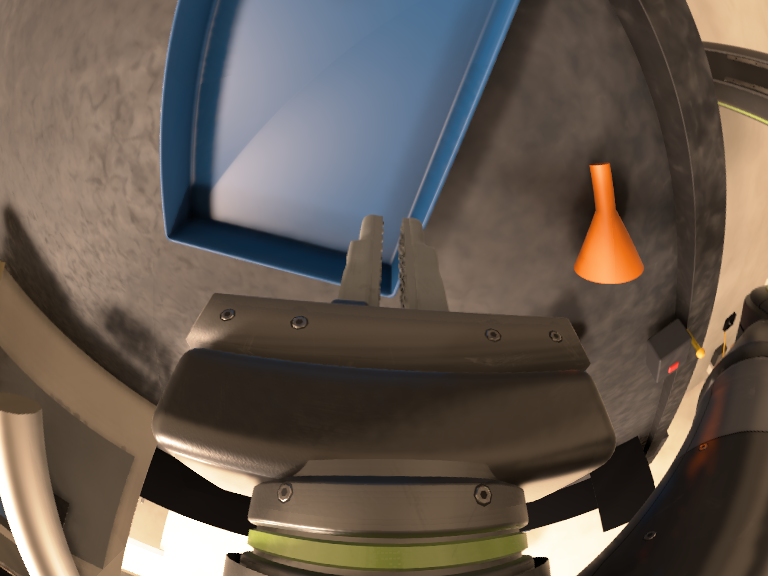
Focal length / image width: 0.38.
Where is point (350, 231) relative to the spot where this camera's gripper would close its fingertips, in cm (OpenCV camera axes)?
(-4.2, -3.4, 17.1)

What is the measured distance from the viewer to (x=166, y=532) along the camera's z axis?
2.882 m

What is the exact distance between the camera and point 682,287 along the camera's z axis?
34.6 cm

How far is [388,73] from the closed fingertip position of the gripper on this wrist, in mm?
179

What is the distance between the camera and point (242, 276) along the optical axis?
15.08 inches

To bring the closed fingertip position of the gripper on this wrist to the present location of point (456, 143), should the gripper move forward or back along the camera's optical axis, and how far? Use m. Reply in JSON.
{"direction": "forward", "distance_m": 0.055}

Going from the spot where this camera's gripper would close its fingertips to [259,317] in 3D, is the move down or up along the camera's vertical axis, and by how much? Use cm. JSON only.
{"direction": "down", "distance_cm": 3.9}

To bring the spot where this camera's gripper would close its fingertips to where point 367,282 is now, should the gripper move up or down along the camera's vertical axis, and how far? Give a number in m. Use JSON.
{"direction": "down", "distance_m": 0.029}

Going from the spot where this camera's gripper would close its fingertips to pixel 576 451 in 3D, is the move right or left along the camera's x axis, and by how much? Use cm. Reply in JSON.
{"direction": "right", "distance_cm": 3.7}

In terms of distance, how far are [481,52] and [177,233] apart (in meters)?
0.371

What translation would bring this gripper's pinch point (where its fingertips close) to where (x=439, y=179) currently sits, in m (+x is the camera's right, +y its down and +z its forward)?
(0.044, -0.063, 0.079)

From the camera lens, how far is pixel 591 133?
24.2cm

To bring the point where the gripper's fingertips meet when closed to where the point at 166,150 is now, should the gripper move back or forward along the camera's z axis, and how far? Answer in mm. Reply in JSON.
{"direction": "forward", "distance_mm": 56}

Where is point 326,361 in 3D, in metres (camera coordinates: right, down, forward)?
(-0.013, 0.017, 0.065)

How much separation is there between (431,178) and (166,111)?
27.2 cm

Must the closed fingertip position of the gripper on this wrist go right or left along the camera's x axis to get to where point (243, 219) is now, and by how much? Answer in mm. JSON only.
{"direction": "left", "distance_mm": 174}

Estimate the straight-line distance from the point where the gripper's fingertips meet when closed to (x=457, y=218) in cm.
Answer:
18.7

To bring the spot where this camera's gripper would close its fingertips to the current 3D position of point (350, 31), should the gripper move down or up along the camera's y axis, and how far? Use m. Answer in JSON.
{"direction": "up", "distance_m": 0.203}

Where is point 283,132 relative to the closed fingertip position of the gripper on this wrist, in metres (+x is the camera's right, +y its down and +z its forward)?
(-0.106, -0.127, 0.098)

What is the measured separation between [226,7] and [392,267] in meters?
0.356
